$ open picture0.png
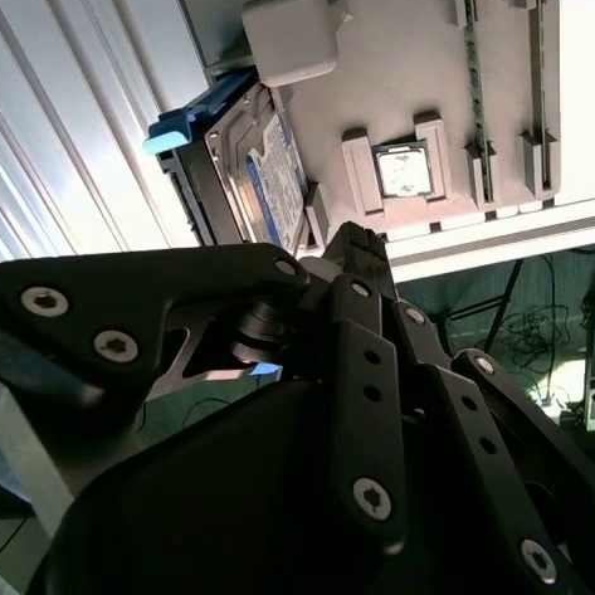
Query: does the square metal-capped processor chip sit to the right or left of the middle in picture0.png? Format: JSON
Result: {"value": "right"}
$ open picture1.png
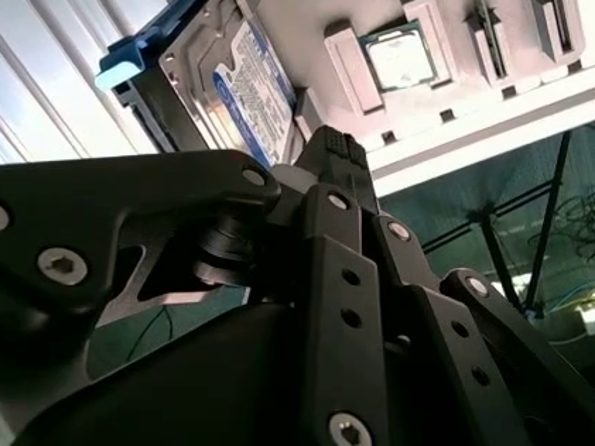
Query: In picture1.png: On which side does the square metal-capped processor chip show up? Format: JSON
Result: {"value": "right"}
